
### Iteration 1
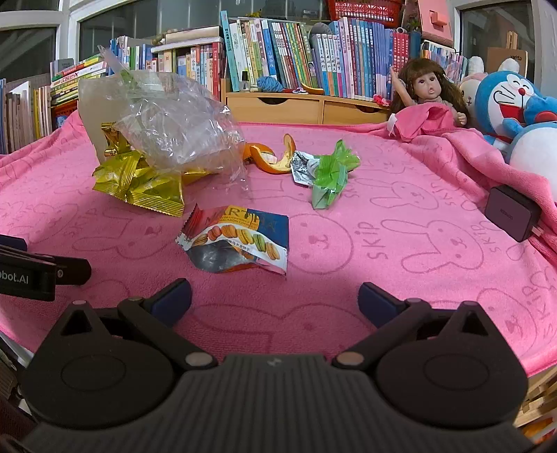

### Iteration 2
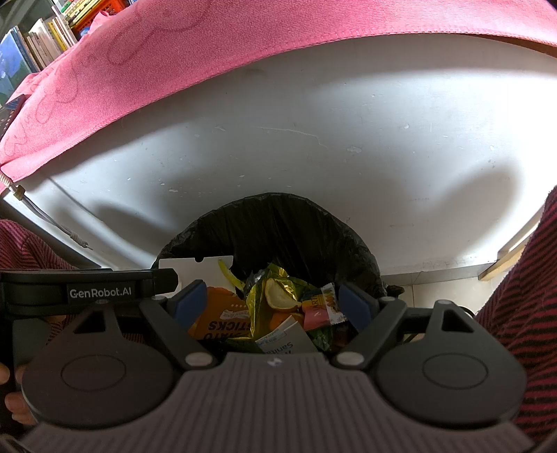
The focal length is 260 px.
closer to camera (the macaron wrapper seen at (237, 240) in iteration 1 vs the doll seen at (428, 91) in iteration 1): the macaron wrapper
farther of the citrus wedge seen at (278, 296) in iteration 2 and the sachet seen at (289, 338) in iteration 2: the citrus wedge
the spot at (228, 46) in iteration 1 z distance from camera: 568 millimeters
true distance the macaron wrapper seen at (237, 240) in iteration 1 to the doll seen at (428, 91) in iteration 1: 555 millimeters
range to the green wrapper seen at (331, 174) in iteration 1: 233 millimeters
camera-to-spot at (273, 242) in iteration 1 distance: 168 millimeters
